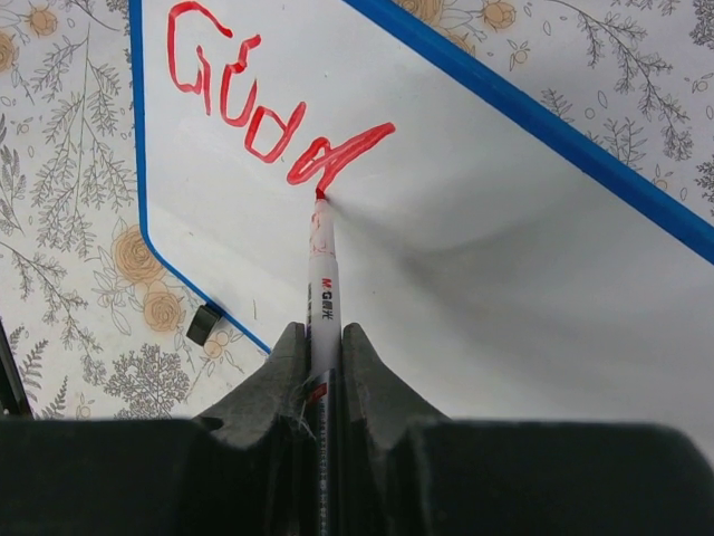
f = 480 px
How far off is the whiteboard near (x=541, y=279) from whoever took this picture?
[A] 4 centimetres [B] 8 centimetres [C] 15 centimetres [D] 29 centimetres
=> C
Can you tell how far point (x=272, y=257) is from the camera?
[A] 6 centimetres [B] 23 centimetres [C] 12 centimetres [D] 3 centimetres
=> B
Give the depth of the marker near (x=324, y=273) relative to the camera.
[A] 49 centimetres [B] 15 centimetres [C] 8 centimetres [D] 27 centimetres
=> B
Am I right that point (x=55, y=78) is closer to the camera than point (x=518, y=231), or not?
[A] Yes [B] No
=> B
